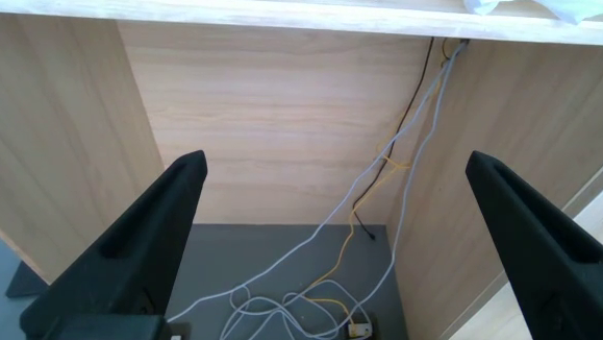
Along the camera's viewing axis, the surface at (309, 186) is 113.8 cm out.
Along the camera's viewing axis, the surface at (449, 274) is 80.4 cm out.
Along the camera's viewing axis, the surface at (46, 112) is 57.5 cm out.
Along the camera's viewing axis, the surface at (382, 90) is 89.4 cm out.
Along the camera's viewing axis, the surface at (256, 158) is 104.9 cm out.
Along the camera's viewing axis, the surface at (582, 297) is 7.5 cm out.
